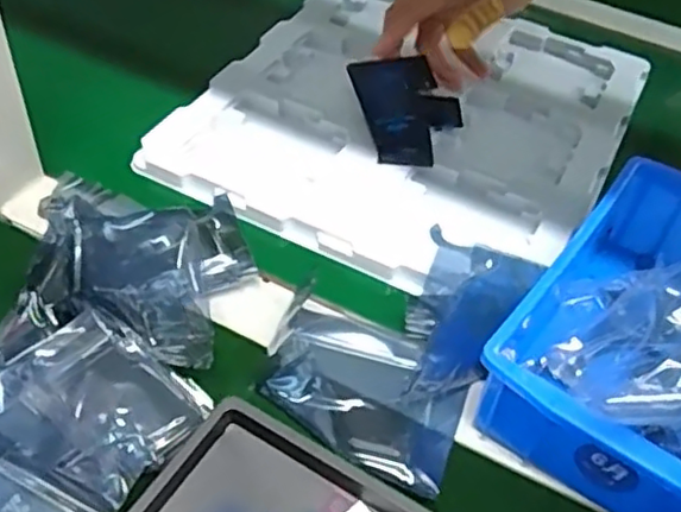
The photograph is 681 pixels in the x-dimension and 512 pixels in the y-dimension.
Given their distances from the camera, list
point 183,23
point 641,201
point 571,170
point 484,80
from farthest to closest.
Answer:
point 183,23
point 484,80
point 571,170
point 641,201

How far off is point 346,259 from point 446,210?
0.09m

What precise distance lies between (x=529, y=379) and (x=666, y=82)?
0.82 m

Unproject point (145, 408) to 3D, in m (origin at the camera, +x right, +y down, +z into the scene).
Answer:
(-0.093, 0.072, 0.360)

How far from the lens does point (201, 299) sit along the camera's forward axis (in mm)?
420

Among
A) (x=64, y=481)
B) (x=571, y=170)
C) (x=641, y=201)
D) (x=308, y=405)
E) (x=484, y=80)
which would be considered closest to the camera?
(x=64, y=481)

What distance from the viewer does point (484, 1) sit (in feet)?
1.71

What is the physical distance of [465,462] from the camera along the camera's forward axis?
374 mm

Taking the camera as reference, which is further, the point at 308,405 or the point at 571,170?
the point at 571,170

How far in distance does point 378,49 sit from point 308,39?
0.09m

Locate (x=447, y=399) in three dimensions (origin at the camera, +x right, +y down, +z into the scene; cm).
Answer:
(5.6, 7.5, 39.3)

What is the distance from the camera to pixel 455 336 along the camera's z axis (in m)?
0.41

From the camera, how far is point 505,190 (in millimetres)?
500

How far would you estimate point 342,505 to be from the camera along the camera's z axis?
1.020 feet

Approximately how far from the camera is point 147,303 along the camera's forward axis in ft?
1.31

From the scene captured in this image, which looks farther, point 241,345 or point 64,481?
point 241,345

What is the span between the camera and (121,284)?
0.40 metres

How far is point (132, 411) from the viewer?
358 mm

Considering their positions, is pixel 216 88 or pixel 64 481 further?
pixel 216 88

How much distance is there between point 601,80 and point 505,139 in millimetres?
119

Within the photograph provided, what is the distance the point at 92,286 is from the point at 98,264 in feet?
0.04

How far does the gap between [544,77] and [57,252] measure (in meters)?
0.41

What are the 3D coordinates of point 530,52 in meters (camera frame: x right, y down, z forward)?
(0.160, -0.171, 0.634)
